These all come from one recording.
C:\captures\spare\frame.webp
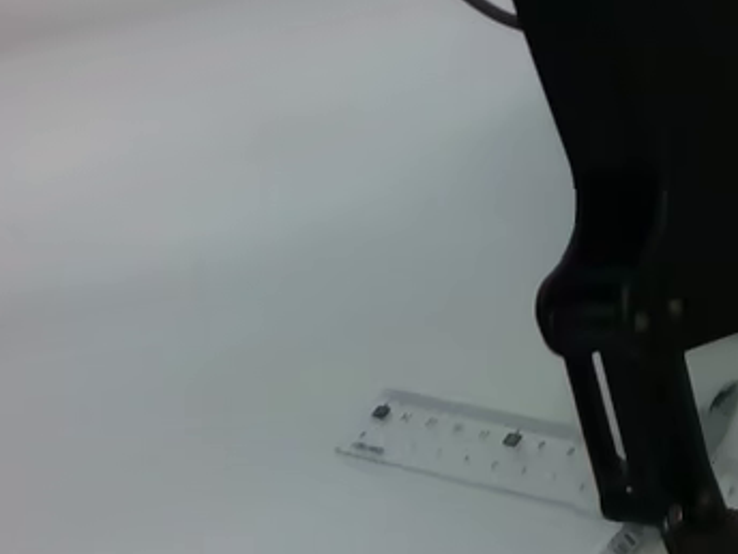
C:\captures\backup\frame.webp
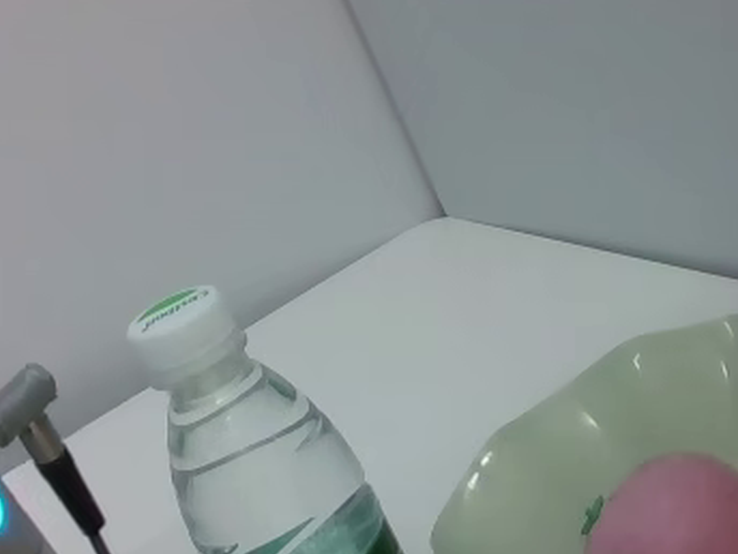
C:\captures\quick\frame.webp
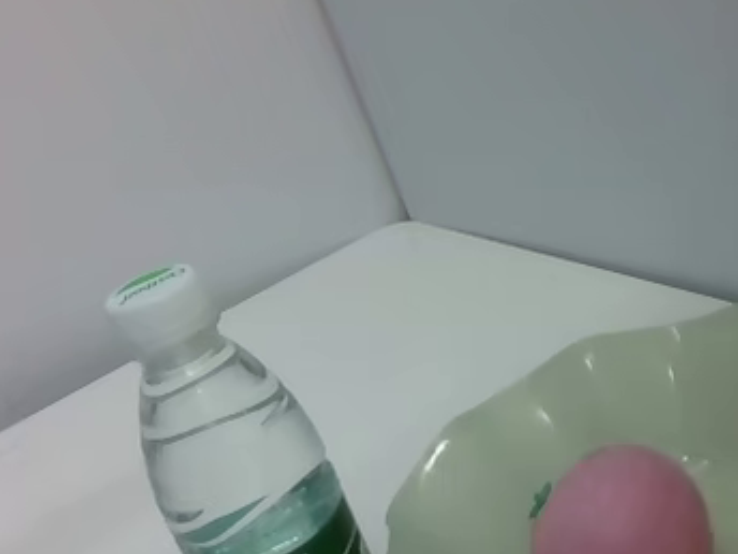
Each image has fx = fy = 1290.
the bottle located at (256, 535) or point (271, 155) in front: The bottle located at (256, 535).
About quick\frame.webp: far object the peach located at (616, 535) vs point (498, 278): Point (498, 278).
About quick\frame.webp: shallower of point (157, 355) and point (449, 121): Point (157, 355).
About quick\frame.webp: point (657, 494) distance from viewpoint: 442 millimeters.
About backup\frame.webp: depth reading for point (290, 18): 877 millimeters.
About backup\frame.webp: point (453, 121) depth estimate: 841 millimeters.
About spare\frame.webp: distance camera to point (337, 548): 371 millimeters.
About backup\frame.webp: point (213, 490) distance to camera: 409 millimeters.
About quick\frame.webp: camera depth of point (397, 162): 924 millimeters.
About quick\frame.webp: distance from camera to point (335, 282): 896 millimeters.
